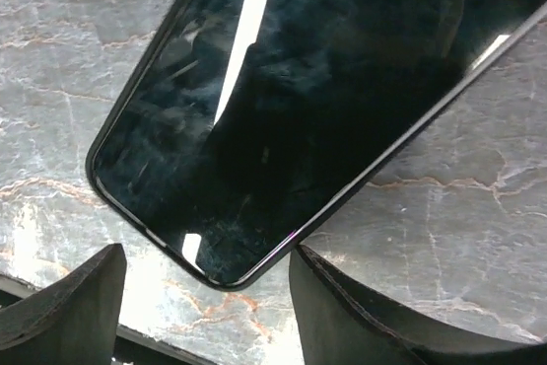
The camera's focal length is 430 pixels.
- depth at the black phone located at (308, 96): 12.4cm
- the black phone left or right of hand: right
